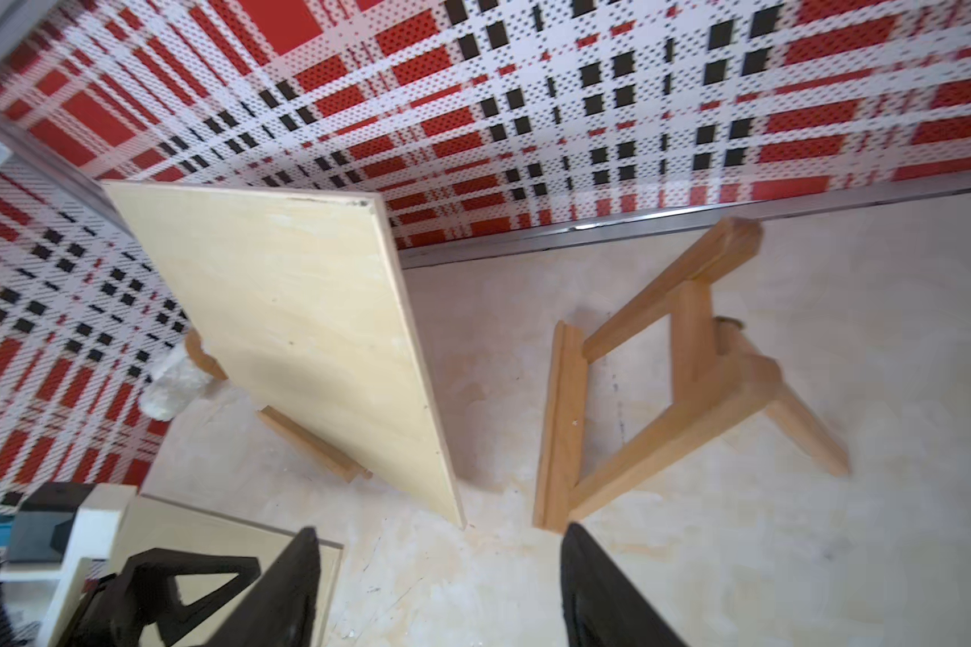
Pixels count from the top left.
Prompt: Tell me the gap between the fingertips and the wooden strip at pixel (x=734, y=392).
a. 57 cm
b. 14 cm
c. 28 cm
Response: b

